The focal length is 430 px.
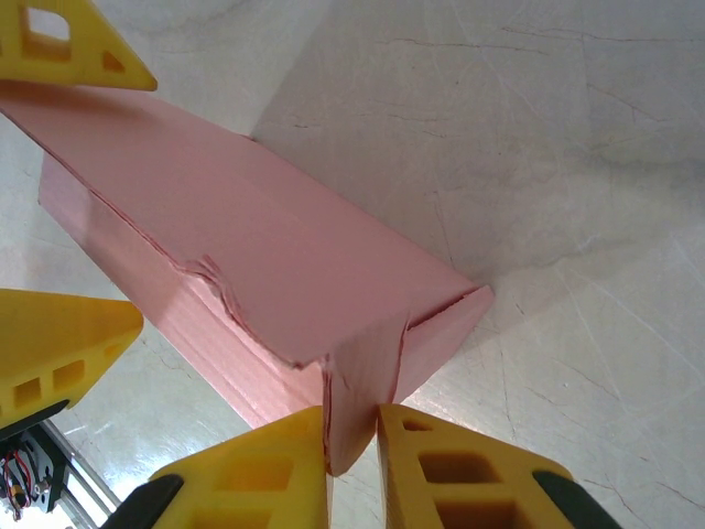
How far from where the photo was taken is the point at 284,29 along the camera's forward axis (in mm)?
220

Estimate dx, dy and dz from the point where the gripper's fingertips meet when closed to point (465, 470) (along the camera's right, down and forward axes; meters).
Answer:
(0.018, -0.001, -0.021)

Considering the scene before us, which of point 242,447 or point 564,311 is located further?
point 564,311

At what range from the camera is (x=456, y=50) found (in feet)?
0.582

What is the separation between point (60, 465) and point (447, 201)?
43.0 centimetres

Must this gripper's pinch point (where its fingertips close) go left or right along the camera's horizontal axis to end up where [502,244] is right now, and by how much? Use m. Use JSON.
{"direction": "right", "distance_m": 0.062}

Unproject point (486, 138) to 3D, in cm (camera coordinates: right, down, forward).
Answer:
(5.6, -5.2, 17.5)

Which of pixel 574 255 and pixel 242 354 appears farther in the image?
pixel 574 255

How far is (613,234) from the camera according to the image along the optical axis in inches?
6.15

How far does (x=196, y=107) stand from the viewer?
259mm

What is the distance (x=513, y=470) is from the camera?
6.4cm

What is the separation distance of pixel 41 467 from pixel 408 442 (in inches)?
18.88

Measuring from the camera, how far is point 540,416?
17.6 cm

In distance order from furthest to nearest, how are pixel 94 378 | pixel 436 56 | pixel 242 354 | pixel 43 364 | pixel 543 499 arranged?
pixel 436 56
pixel 94 378
pixel 43 364
pixel 242 354
pixel 543 499

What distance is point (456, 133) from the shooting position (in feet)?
0.595

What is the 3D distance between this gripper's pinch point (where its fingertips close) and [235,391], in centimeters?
4.0

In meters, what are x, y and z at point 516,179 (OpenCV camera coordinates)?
(0.067, -0.034, 0.171)

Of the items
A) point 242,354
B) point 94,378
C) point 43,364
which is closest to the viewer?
point 242,354

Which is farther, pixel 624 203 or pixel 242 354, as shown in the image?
pixel 624 203

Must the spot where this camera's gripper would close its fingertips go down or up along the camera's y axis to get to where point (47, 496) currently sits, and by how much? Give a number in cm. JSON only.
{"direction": "down", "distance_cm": 18.4}

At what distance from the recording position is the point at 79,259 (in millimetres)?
347

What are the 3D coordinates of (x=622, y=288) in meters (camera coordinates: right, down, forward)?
(0.100, 0.008, 0.156)

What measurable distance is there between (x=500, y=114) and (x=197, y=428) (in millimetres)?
264

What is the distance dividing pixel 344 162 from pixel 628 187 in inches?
4.69

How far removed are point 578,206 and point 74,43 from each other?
165 millimetres

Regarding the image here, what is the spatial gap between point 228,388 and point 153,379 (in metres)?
0.227

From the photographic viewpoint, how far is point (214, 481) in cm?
6.4
